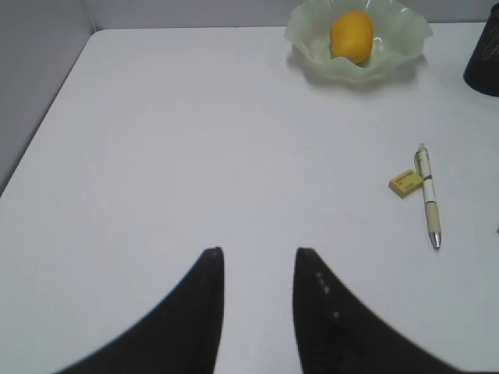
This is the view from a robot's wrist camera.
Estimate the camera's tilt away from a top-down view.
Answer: 39°
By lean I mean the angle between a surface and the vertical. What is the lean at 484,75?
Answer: 1°
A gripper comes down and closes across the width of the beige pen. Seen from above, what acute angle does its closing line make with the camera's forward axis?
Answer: 82°
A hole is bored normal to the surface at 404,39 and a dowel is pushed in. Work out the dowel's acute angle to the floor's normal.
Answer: 61°
